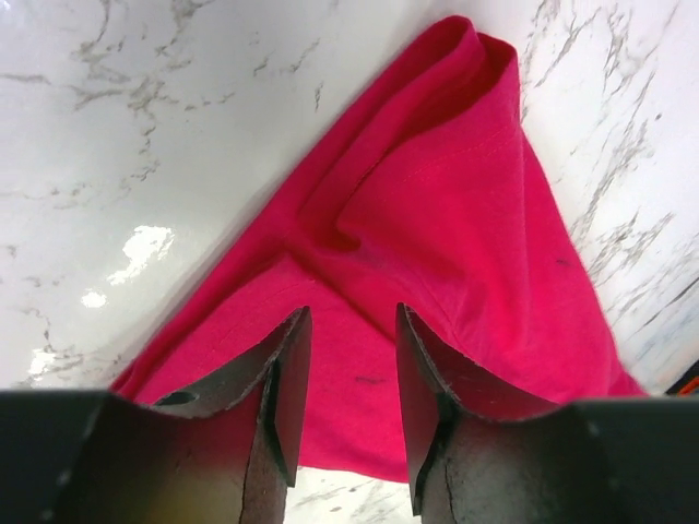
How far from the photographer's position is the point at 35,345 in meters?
0.148

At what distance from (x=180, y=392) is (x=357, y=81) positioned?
0.114m

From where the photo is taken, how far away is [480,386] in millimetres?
81

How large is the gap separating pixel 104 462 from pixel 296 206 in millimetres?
130

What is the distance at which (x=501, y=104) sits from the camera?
14.2 cm

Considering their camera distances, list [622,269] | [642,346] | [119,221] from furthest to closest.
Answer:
[642,346] → [622,269] → [119,221]

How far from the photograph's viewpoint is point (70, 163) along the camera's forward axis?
0.398 feet

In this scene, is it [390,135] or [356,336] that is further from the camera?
[356,336]

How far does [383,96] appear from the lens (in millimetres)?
149

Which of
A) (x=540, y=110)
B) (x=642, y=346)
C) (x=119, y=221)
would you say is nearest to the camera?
(x=119, y=221)

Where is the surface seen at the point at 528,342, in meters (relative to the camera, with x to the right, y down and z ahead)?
(0.117, 0.053, 0.290)

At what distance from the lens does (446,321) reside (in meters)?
0.206

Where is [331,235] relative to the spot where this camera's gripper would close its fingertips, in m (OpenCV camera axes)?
(-0.008, -0.030, 0.019)

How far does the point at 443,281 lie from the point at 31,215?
0.159 meters

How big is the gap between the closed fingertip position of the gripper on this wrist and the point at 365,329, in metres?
0.063

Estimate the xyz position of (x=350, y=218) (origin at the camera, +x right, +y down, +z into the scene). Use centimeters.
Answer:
(-0.2, -1.8, 16.7)

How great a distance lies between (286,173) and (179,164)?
3.6 cm

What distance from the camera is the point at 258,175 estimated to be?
14.9 centimetres

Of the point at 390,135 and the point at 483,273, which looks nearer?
the point at 390,135

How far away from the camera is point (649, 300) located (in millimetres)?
390

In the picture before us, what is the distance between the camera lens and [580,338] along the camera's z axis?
335mm

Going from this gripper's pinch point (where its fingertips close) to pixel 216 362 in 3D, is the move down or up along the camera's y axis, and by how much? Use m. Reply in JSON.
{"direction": "down", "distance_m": 0.023}

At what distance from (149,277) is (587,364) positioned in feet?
1.191

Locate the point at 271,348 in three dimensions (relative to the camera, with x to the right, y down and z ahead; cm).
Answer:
(-2.0, 2.0, 10.3)

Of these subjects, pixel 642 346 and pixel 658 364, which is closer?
pixel 642 346

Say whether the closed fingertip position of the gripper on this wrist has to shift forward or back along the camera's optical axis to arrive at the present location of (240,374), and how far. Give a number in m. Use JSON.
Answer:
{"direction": "back", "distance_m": 0.062}

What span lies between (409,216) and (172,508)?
146mm
